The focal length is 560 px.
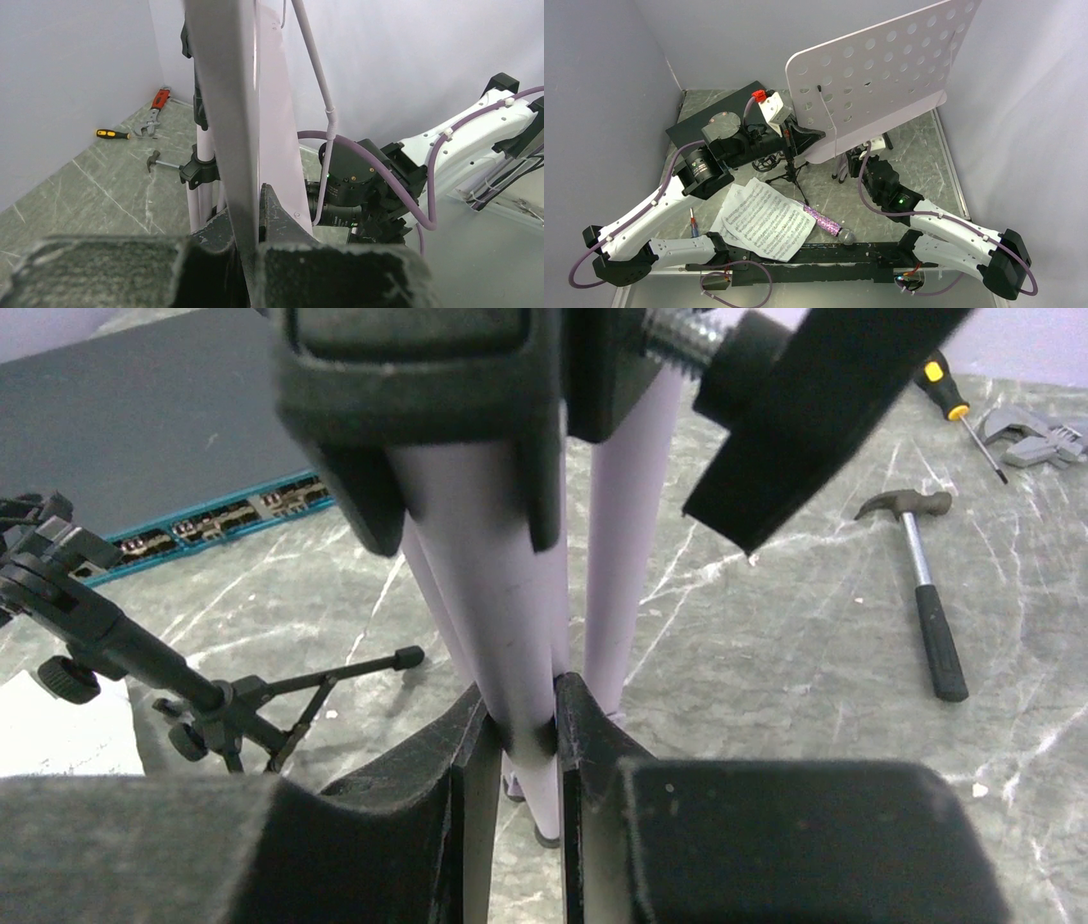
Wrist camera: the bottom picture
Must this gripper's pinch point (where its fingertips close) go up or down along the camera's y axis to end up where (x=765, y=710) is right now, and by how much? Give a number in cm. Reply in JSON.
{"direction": "down", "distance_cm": 4.3}

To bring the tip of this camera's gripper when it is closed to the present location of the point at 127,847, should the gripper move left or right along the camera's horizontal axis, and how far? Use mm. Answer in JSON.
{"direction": "left", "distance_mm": 18}

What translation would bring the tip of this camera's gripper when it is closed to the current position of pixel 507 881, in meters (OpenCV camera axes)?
(-0.020, 0.131, 0.162)

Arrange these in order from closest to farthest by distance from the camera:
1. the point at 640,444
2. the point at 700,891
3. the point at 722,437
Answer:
the point at 700,891
the point at 640,444
the point at 722,437

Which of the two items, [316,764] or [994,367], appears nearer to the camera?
[316,764]

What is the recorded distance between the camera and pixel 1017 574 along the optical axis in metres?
0.387

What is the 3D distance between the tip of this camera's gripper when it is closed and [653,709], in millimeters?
224

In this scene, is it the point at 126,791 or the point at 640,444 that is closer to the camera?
the point at 126,791

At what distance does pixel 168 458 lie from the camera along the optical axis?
1.488 feet

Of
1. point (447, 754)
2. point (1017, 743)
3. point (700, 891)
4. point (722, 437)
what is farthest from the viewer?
point (722, 437)

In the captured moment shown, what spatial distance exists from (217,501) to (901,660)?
0.504 metres

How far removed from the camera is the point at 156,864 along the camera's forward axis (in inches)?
1.19

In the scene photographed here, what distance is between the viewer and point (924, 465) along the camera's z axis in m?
0.445

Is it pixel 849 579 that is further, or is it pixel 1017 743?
pixel 849 579

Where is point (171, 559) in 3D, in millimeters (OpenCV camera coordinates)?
(-314, -44, 452)

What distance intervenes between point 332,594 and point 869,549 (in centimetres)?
40.2

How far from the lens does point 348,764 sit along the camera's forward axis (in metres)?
0.352

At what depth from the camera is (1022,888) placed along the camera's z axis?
0.953ft

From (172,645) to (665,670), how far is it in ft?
1.181

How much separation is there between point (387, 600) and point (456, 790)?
364 mm

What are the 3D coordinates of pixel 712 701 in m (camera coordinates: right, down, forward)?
(0.101, 0.057, 0.357)

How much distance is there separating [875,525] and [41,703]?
0.617 meters

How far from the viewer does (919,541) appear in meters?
0.399

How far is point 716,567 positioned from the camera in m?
0.409

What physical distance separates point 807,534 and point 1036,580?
15.3 centimetres

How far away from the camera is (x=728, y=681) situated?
363 millimetres

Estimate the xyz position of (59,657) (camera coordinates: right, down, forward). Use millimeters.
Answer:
(-201, 18, 223)
